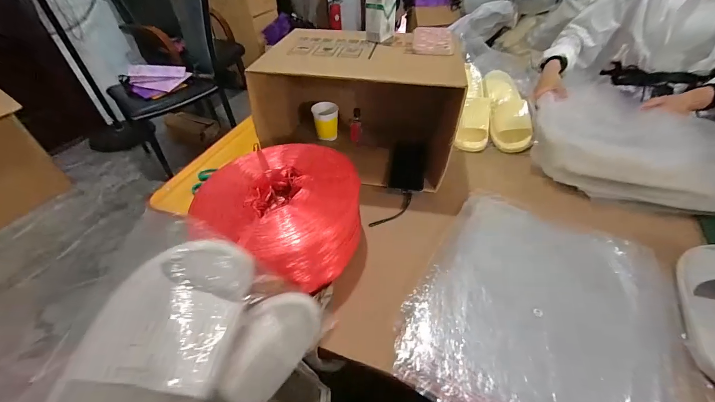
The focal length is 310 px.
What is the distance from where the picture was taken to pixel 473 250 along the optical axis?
57.1 cm

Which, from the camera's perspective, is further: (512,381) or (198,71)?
(198,71)

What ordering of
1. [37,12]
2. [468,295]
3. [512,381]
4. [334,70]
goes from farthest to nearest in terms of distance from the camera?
1. [37,12]
2. [334,70]
3. [468,295]
4. [512,381]

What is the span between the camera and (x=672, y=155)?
2.302 ft

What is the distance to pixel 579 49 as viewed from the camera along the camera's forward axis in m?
1.060

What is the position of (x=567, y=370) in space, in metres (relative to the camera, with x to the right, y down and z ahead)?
(0.287, 0.231, 0.421)

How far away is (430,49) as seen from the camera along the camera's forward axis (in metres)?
0.636

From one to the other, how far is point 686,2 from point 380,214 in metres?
1.116

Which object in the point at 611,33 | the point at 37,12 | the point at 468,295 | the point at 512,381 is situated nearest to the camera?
the point at 512,381

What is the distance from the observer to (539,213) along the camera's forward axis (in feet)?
2.189

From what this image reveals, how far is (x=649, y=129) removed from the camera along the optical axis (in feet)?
2.519

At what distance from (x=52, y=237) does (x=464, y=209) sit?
196.8 cm

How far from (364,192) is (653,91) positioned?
3.567 ft

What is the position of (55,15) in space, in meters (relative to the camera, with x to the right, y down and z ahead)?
(-1.878, -1.153, 1.921)

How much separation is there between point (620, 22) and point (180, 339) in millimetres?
1425

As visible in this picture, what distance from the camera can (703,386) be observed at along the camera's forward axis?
1.349 feet

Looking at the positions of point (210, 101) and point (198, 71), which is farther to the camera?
point (210, 101)

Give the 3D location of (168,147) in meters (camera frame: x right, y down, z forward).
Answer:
(-1.404, -0.399, 2.295)

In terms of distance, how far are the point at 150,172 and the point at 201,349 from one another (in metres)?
2.047

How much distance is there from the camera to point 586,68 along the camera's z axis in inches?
44.37

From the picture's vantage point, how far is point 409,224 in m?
0.636

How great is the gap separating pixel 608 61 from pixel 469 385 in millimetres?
1253

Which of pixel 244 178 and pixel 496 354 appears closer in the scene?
pixel 496 354
